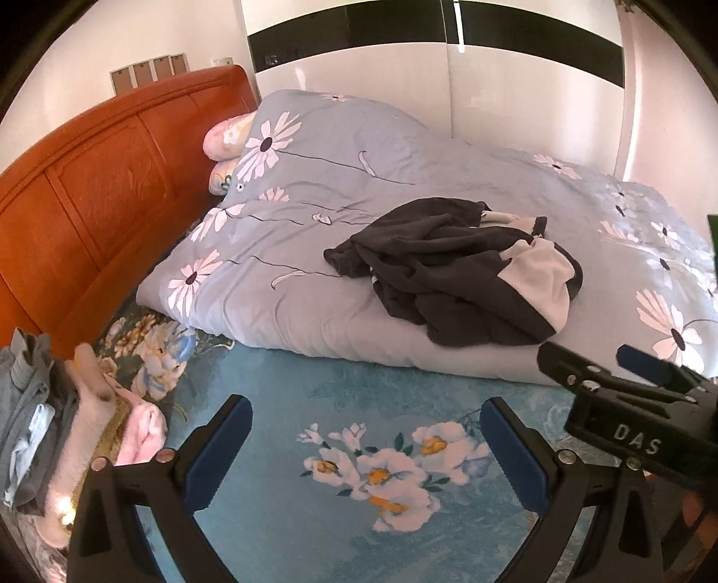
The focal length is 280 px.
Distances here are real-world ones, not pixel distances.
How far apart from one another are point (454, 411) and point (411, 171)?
0.69 metres

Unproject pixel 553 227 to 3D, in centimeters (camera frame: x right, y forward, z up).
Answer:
(44.3, 50.5, 19.7)

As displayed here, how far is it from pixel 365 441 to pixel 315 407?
8.8 centimetres

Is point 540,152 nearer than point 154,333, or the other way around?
point 154,333

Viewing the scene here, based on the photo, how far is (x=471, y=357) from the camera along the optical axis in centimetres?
33.5

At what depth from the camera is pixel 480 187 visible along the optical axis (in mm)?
679

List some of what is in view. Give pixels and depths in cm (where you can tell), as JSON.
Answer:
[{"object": "folded blue-grey daisy quilt", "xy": [313, 197], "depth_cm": 65.4}, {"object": "orange wooden headboard", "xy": [89, 188]}, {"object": "teal flowered bedsheet", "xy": [313, 395], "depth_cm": 38.1}]

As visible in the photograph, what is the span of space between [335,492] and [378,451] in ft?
0.25

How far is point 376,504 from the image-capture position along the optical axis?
268mm

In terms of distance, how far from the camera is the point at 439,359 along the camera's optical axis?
348 mm

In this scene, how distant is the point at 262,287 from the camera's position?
1.512 ft

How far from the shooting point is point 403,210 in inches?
18.73

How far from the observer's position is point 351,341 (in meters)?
0.38

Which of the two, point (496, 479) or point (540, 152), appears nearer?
point (496, 479)

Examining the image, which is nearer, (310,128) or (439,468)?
(439,468)

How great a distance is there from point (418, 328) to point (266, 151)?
2.275 feet

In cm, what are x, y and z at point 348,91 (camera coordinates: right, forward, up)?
(-7.6, 111.6, 117.4)

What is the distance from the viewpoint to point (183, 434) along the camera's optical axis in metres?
0.35
